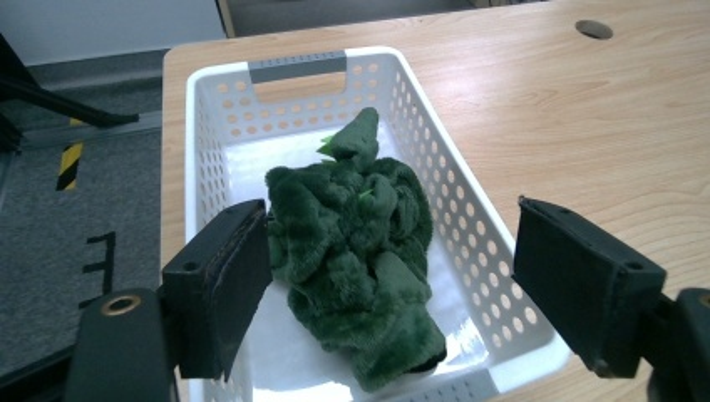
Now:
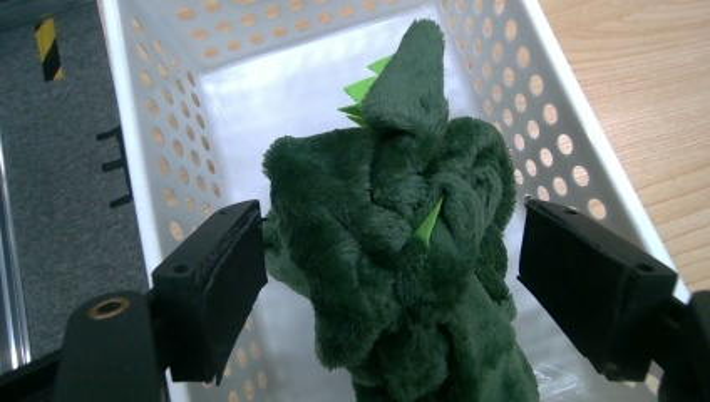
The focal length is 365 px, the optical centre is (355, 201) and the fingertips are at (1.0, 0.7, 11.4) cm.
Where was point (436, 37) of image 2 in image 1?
[374, 113]
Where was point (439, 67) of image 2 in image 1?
[374, 124]
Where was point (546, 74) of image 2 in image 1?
[438, 140]
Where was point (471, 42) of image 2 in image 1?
[404, 135]
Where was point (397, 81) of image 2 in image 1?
[350, 130]
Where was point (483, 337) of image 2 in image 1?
[399, 283]
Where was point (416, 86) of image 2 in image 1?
[360, 132]
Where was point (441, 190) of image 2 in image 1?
[372, 182]
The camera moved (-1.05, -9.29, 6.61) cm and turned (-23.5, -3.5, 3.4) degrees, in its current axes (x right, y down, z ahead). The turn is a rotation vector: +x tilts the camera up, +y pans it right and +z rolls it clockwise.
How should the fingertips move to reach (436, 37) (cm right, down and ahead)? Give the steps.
In image 1: (374, 113)
Lens distortion: small
With the camera's turn undone = (374, 113) rotated by (23.5, 3.5, -3.4) degrees = (392, -78)
Shift in y = -78 - 37 = -115 px
Pixels from centre = -78 - 201 = -279 px
Depth = (focal length * move down - pixels from centre * move ahead) / shift = (365 * (-9.29) - (-279) * 6.61) / (-115) = (-3390.85 - (-1844.19)) / (-115) = -1546.66 / (-115) = 13.4 cm
Right of the camera = (x - centre x) * depth / focal length = (436 - 355) * 13.4 / 365 = 3.0 cm
Down from the camera = (y - centre y) * depth / focal length = (37 - 201) * 13.4 / 365 = -6.0 cm
From the fingertips = (right, down, depth) - fingertips = (3.0, -6.0, 13.4) - (1.0, 0.7, 11.4) = (2.0, -6.7, 2.0) cm
Between the fingers? no
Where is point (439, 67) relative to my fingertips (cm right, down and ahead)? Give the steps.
In image 1: (374, 124)
Lens distortion: small
With the camera's turn undone = (374, 124) rotated by (23.5, 3.5, -3.4) degrees = (392, -62)
Shift in y = -62 - 67 = -129 px
Pixels from centre = -62 - 201 = -263 px
Depth = (focal length * move down - pixels from centre * move ahead) / shift = (365 * (-9.29) - (-263) * 6.61) / (-129) = (-3390.85 - (-1738.43)) / (-129) = -1652.42 / (-129) = 12.8 cm
Right of the camera = (x - centre x) * depth / focal length = (439 - 355) * 12.8 / 365 = 2.9 cm
Down from the camera = (y - centre y) * depth / focal length = (67 - 201) * 12.8 / 365 = -4.7 cm
From the fingertips = (right, down, depth) - fingertips = (2.9, -4.7, 12.8) - (1.0, 0.7, 11.4) = (1.9, -5.4, 1.4) cm
Between the fingers? no
